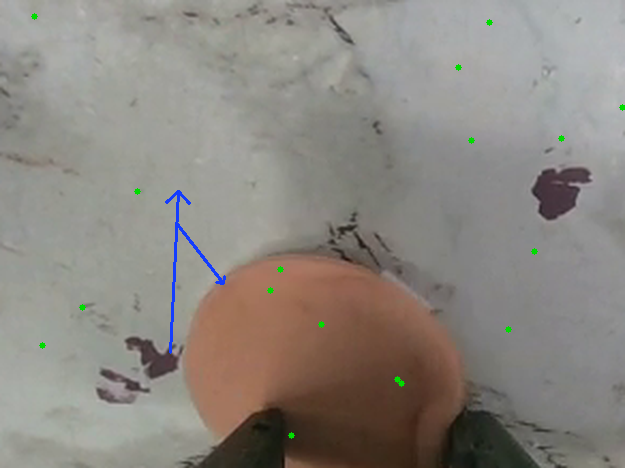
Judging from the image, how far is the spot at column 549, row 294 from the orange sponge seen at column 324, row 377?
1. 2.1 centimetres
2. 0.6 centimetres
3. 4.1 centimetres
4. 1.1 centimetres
3. 4.1 centimetres
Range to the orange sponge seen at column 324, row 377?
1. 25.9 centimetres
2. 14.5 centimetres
2. 14.5 centimetres
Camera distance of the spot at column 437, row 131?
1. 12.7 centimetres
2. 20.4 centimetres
1. 12.7 centimetres
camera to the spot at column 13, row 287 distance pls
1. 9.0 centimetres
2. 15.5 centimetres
2. 15.5 centimetres
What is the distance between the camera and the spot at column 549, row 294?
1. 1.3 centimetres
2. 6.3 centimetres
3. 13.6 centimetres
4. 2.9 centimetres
3. 13.6 centimetres
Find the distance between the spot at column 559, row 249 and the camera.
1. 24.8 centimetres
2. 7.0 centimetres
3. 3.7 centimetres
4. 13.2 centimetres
4. 13.2 centimetres
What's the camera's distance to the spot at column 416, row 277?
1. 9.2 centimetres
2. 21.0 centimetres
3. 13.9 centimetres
3. 13.9 centimetres
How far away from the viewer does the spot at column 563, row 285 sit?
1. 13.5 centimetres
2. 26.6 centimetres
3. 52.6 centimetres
1. 13.5 centimetres
